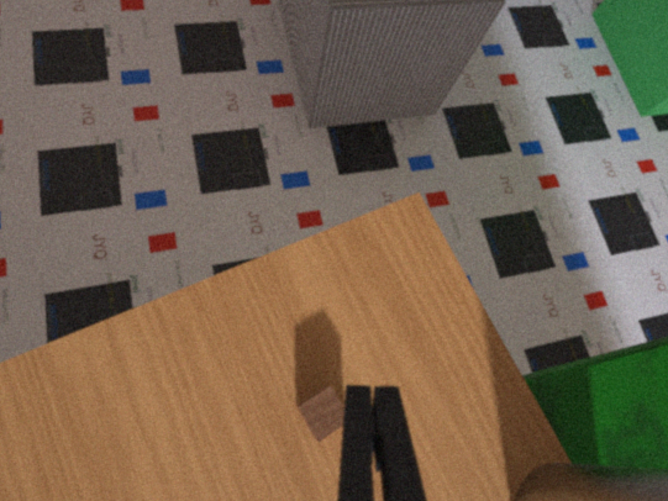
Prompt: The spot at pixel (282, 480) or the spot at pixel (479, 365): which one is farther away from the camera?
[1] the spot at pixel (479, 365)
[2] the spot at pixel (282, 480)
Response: 1

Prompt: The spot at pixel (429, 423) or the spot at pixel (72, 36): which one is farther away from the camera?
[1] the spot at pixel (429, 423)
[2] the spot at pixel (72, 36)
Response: 2

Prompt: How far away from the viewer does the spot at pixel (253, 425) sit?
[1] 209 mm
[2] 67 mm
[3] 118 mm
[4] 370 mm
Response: 1

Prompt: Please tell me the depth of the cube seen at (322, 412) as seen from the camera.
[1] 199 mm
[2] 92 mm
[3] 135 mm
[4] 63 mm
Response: 1

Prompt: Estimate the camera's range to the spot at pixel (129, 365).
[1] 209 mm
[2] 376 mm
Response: 1

